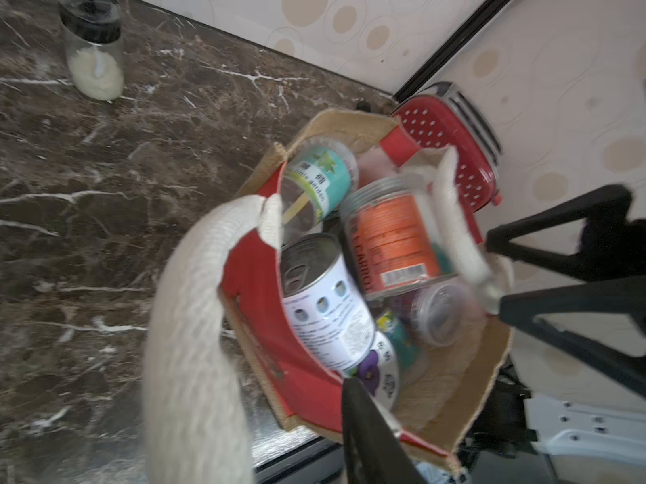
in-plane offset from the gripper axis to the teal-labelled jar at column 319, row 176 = 0.9 in to the right; 1.3 in up.
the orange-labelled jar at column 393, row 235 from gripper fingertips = 6.3 in.
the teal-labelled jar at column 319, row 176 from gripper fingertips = 6.5 in.
